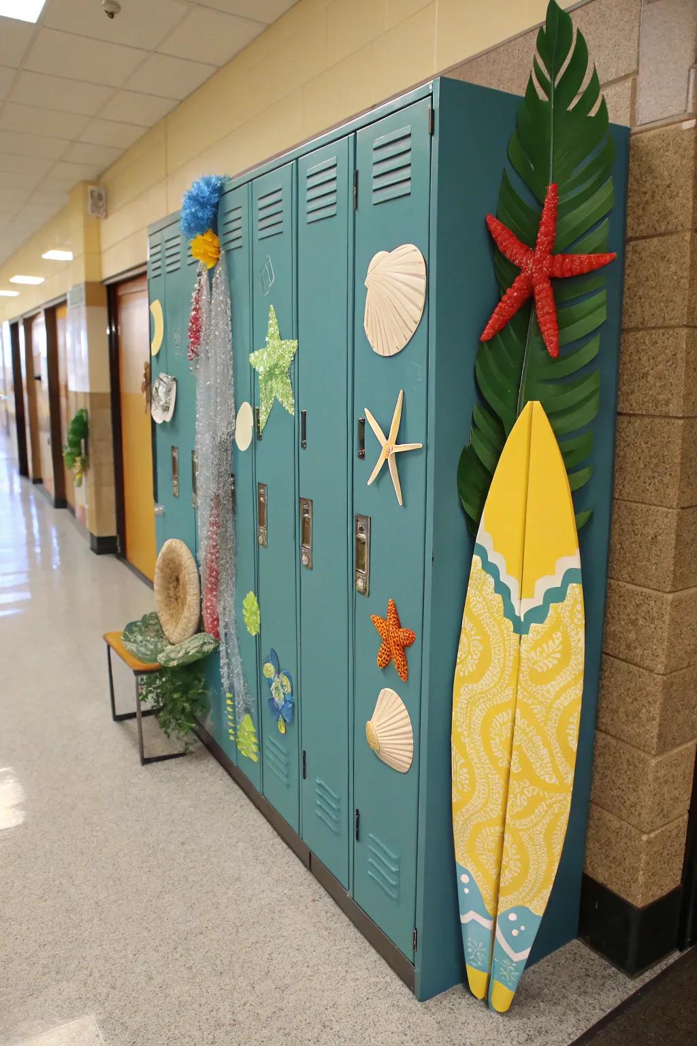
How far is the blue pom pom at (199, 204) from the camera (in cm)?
288.7
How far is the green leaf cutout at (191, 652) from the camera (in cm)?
319.9
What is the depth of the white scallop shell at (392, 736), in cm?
207.6
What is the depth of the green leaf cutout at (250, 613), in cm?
288.1
